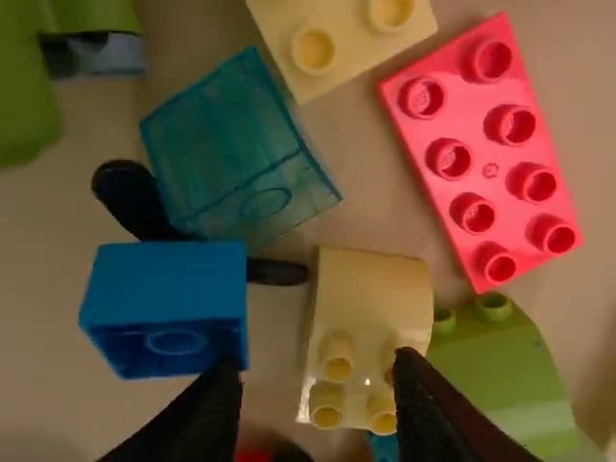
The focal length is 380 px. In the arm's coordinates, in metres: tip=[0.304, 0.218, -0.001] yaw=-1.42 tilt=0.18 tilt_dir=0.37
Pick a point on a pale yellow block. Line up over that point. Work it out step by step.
Pale yellow block: pixel (374, 299)
Spot straight below the gripper: (318, 371)
Offset right in the picture ≈ 0.015 m
Offset up in the picture ≈ 0.017 m
Picture right, in the arm's axes = (cos(yaw), sin(yaw)) = (cos(-1.42), sin(-1.42)) = (0.150, -0.989)
Picture up, in the arm's axes = (-sin(yaw), cos(yaw)) = (0.989, 0.150)
Move = offset right * picture right + offset up * picture up = 0.015 * (0.150, -0.989) + 0.017 * (0.989, 0.150) = (0.019, -0.012) m
New position = tip + move = (0.304, 0.218) + (0.019, -0.012) = (0.323, 0.206) m
Length of the move = sqrt(0.019^2 + (-0.012)^2) = 0.022 m
Already lined up (within 0.02 m)? 0.022 >= 0.02, so no
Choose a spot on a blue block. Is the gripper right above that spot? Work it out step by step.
Blue block: pixel (166, 305)
Spot straight below the gripper: (318, 371)
Offset right in the picture ≈ -0.031 m
Offset up in the picture ≈ 0.023 m
Picture right, in the arm's axes = (cos(yaw), sin(yaw)) = (cos(-1.42), sin(-1.42)) = (0.150, -0.989)
Picture up, in the arm's axes = (-sin(yaw), cos(yaw)) = (0.989, 0.150)
Move = offset right * picture right + offset up * picture up = -0.031 * (0.150, -0.989) + 0.023 * (0.989, 0.150) = (0.018, 0.034) m
New position = tip + move = (0.304, 0.218) + (0.018, 0.034) = (0.322, 0.252) m
Length of the move = sqrt(0.018^2 + 0.034^2) = 0.038 m
Lined up (within 0.02 m)? 0.038 >= 0.02, so no
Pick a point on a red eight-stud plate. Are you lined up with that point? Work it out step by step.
Red eight-stud plate: pixel (487, 154)
Spot straight below the gripper: (318, 371)
Offset right in the picture ≈ 0.041 m
Offset up in the picture ≈ 0.052 m
Picture right, in the arm's axes = (cos(yaw), sin(yaw)) = (cos(-1.42), sin(-1.42)) = (0.150, -0.989)
Picture up, in the arm's axes = (-sin(yaw), cos(yaw)) = (0.989, 0.150)
Move = offset right * picture right + offset up * picture up = 0.041 * (0.150, -0.989) + 0.052 * (0.989, 0.150) = (0.058, -0.033) m
New position = tip + move = (0.304, 0.218) + (0.058, -0.033) = (0.362, 0.185) m
Length of the move = sqrt(0.058^2 + (-0.033)^2) = 0.067 m
Lined up (within 0.02 m)? 0.067 >= 0.02, so no
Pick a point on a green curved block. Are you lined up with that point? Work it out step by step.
Green curved block: pixel (510, 371)
Spot straight below the gripper: (318, 371)
Offset right in the picture ≈ 0.051 m
Offset up in the picture ≈ -0.003 m
Picture right, in the arm's axes = (cos(yaw), sin(yaw)) = (cos(-1.42), sin(-1.42)) = (0.150, -0.989)
Picture up, in the arm's axes = (-sin(yaw), cos(yaw)) = (0.989, 0.150)
Move = offset right * picture right + offset up * picture up = 0.051 * (0.150, -0.989) + (-0.003) * (0.989, 0.150) = (0.005, -0.051) m
New position = tip + move = (0.304, 0.218) + (0.005, -0.051) = (0.309, 0.167) m
Length of the move = sqrt(0.005^2 + (-0.051)^2) = 0.051 m
Lined up (within 0.02 m)? 0.051 >= 0.02, so no
